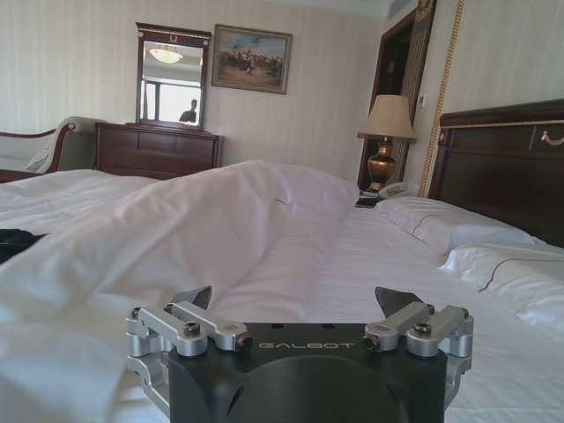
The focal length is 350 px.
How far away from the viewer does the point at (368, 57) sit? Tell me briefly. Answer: The estimated depth of the point at (368, 57) from the camera is 3.671 m.
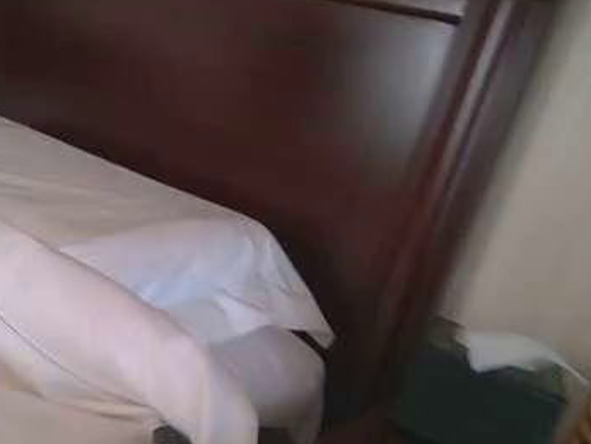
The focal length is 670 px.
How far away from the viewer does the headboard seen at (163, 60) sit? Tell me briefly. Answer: The estimated depth of the headboard seen at (163, 60) from the camera is 1.031 m.
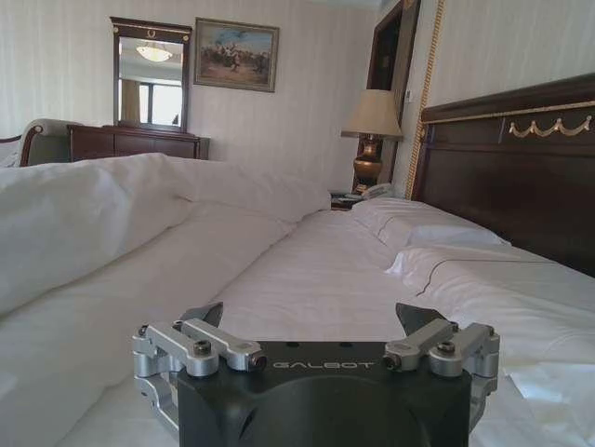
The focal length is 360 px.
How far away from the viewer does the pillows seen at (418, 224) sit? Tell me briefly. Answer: The estimated depth of the pillows seen at (418, 224) from the camera is 1.334 m.
